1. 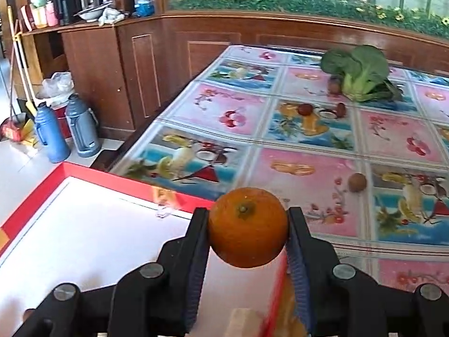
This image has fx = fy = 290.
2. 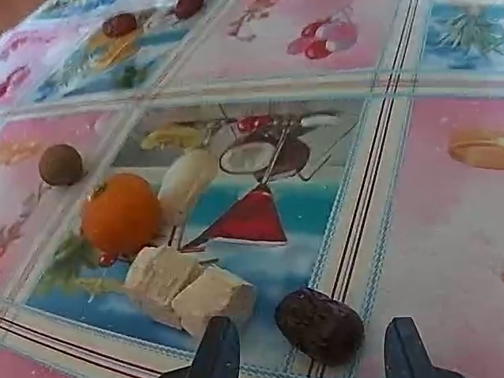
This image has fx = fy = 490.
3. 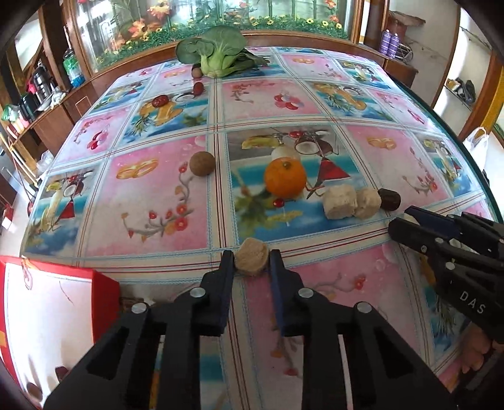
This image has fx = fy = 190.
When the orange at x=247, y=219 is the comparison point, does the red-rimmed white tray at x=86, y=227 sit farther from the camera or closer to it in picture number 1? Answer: farther
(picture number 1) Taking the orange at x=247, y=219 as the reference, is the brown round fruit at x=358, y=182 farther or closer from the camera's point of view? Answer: farther
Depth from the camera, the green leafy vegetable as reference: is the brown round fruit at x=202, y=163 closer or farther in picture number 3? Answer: closer
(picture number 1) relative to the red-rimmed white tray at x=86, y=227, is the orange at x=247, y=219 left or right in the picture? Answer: right
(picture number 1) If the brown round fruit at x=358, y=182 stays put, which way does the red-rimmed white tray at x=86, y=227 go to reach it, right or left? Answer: right
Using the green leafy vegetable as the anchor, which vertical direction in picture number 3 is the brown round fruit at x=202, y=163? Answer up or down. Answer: down
